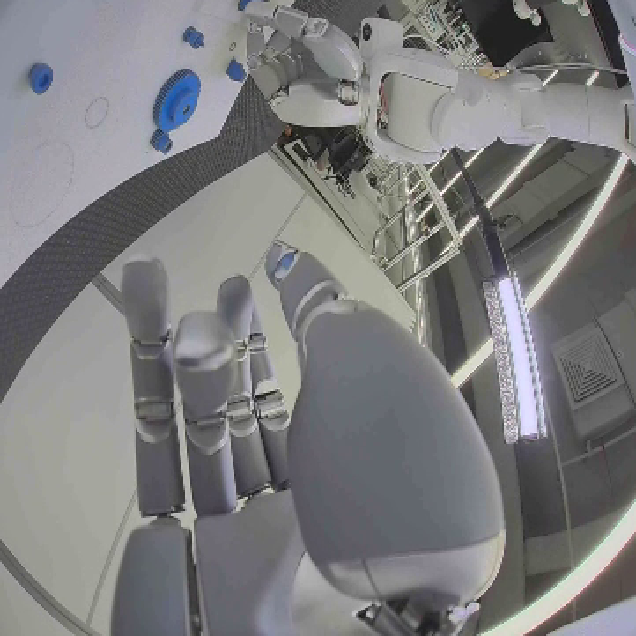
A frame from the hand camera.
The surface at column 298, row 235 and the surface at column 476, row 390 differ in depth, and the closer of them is the surface at column 298, row 235.
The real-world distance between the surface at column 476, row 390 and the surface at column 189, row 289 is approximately 117.3 inches.
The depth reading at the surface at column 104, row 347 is 35.6 inches.
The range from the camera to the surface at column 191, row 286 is 46.4 inches.
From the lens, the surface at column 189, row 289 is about 46.1 inches away.
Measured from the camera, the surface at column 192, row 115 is 10.7 inches away.
